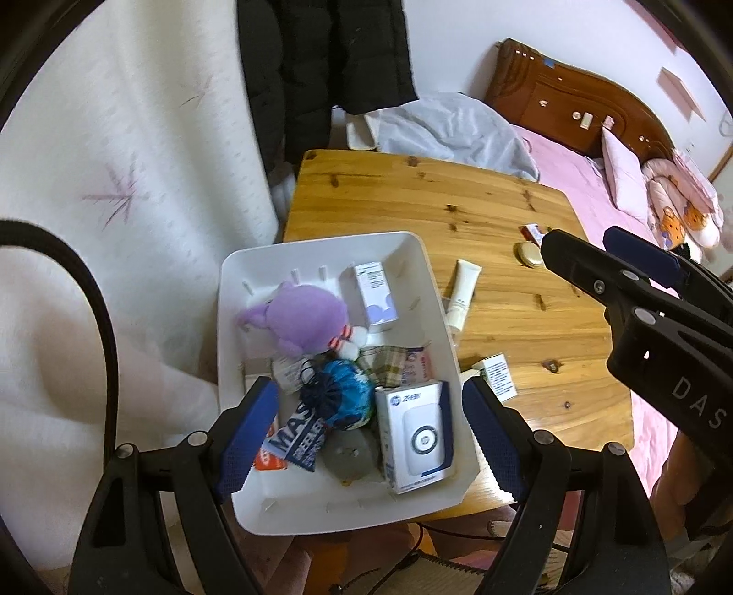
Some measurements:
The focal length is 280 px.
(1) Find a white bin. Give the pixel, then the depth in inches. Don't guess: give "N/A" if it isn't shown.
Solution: x=440, y=321, 11.5 inches
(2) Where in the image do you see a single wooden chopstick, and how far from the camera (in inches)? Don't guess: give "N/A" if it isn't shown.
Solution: N/A
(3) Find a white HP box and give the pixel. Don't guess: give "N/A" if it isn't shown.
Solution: x=417, y=440
